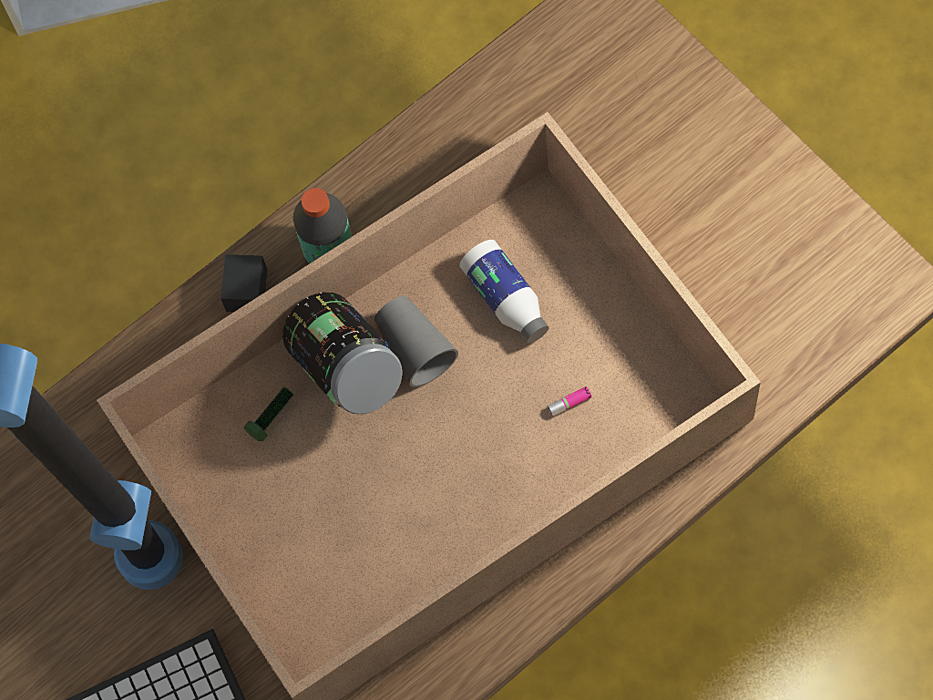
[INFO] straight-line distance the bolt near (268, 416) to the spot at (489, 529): 0.28 meters
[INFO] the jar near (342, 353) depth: 2.42 meters
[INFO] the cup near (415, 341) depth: 2.49 meters
